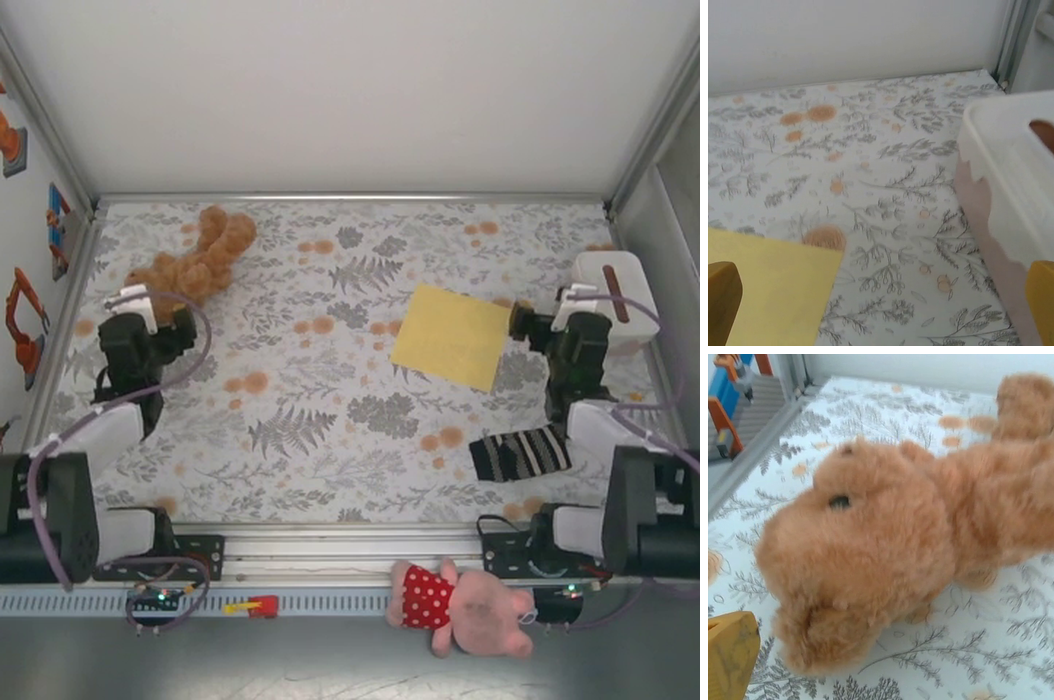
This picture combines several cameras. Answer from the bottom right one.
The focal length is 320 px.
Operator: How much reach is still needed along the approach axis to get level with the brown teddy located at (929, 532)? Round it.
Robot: 8 cm forward.
